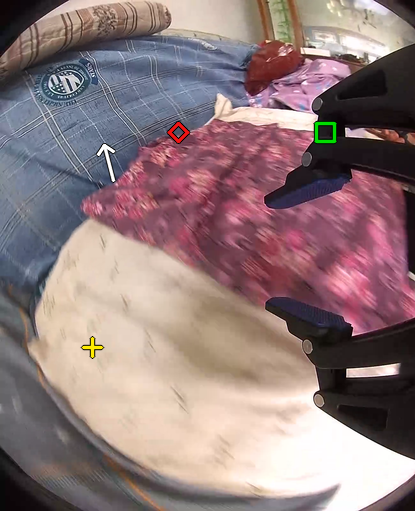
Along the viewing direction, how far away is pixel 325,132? 63 mm.
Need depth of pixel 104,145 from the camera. 316 mm.
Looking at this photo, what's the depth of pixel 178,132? 435 mm.
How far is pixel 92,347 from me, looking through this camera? 142 mm.
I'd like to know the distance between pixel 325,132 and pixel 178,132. 481 mm.
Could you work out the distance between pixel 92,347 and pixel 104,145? 378 mm.
